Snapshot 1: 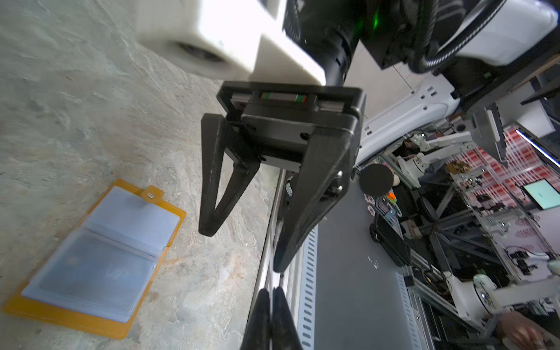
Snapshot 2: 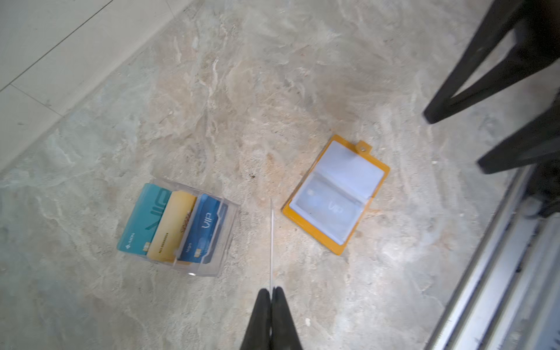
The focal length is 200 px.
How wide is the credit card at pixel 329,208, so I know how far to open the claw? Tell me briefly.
Just about 6.8 centimetres.
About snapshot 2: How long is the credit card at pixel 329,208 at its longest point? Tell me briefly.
I'd say 9.6 centimetres.
